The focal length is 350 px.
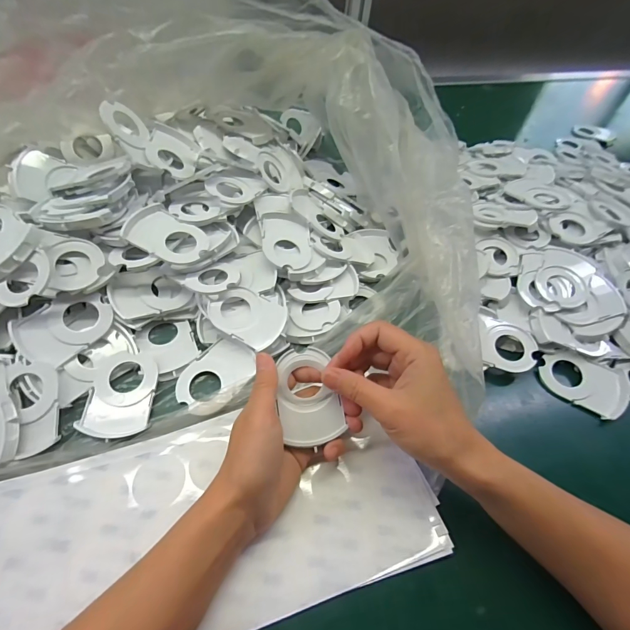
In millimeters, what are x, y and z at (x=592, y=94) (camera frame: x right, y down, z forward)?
(1609, -1275, 2053)

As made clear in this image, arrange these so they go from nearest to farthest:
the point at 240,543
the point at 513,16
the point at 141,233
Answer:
the point at 240,543, the point at 141,233, the point at 513,16

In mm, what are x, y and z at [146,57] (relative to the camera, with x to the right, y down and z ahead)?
(-176, -270, 372)

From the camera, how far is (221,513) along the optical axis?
0.749 feet

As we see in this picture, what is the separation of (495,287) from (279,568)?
34.8 cm

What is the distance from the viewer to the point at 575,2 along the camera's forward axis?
5.668ft

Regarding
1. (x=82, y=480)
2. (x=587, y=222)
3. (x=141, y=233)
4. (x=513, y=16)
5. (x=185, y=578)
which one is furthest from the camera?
(x=513, y=16)

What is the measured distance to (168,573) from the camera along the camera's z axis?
8.46 inches

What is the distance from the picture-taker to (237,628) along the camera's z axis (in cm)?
23.5

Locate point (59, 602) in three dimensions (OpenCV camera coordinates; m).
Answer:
(-0.171, 0.192, 0.237)

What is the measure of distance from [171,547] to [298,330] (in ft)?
0.685

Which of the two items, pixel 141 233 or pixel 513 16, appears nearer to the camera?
pixel 141 233

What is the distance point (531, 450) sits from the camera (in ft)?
1.082

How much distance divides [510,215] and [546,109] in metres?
2.288

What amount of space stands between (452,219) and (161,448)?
0.342m

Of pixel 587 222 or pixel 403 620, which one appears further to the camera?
pixel 587 222

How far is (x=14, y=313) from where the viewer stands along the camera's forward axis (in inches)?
13.21

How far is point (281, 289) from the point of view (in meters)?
0.388

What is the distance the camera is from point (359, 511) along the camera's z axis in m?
0.283

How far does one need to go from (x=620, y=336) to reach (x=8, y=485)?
0.580 metres

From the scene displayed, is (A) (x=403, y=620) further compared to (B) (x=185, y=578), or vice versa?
(A) (x=403, y=620)

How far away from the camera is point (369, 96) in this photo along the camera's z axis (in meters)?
0.373

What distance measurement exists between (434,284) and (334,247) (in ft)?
0.476
